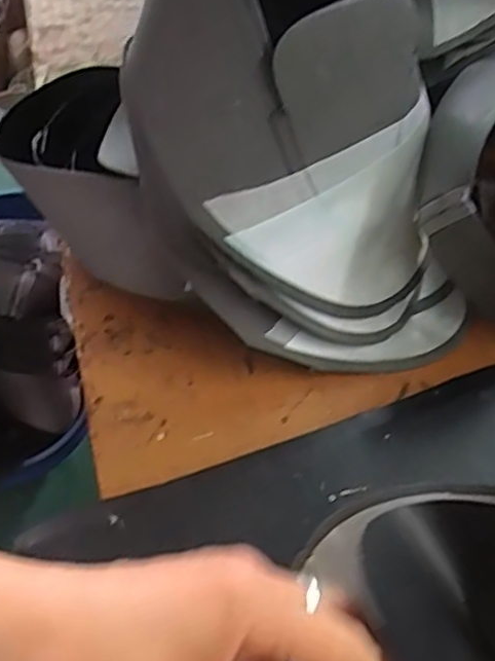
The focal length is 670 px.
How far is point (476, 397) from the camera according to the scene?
0.39m

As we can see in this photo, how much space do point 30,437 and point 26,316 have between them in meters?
0.17

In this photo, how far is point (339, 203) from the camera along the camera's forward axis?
1.227 ft

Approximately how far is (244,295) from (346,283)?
0.06 m

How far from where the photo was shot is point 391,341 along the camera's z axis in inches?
16.56

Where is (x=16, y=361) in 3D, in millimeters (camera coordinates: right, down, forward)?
(-319, 42, 931)

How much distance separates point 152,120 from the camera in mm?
355

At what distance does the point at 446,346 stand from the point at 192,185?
19.5 cm

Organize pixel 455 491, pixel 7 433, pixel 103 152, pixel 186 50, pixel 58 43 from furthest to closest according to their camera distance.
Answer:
pixel 7 433 > pixel 58 43 > pixel 103 152 > pixel 186 50 > pixel 455 491

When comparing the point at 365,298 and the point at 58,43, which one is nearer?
the point at 365,298

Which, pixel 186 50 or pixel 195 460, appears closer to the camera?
pixel 186 50

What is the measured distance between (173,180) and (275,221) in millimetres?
59

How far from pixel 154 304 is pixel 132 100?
13.5cm

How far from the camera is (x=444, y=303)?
443 mm

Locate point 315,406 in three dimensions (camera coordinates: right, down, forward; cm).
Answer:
(4.1, 4.5, 39.9)

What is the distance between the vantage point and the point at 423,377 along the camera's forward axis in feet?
1.36

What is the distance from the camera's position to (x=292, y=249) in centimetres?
36.5

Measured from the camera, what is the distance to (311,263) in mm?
373

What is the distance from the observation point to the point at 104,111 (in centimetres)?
44.1

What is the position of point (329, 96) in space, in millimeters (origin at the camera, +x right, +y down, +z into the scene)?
(42, -120, 337)

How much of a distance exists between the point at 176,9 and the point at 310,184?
4.38 inches

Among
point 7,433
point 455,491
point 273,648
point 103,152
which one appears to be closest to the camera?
point 273,648
